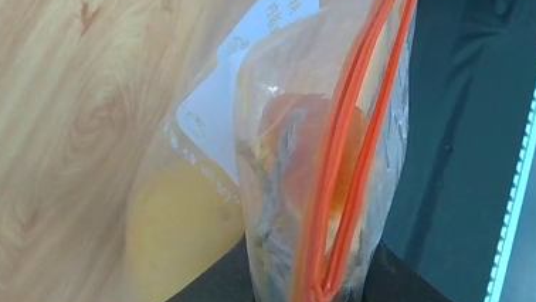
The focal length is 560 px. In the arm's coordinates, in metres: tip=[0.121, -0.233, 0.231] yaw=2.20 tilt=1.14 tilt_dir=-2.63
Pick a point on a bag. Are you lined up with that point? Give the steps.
Bag: at (309, 168)
Where the gripper would land, going straight down: (226, 258)
Error right in the image ≈ -0.014 m (measured in the arm's xy plane; from this camera angle, the point appears right of the landing spot)
Error up in the image ≈ 0.001 m
Image right, in the arm's axes = (cos(yaw), sin(yaw)) = (cos(2.20), sin(2.20)) = (-0.589, 0.808)
Image up, in the arm's axes = (-sin(yaw), cos(yaw)) = (-0.808, -0.589)
Move = error right · image right + error up · image up = -0.014 · (-0.589, 0.808) + 0.001 · (-0.808, -0.589) = (0.007, -0.012) m
Goal = tip + move = (0.121, -0.233) + (0.007, -0.012) = (0.128, -0.245) m
Distance to move = √(0.007² + (-0.012)²) = 0.014 m
Lined up (within 0.02 m)? 0.014 < 0.02, so yes
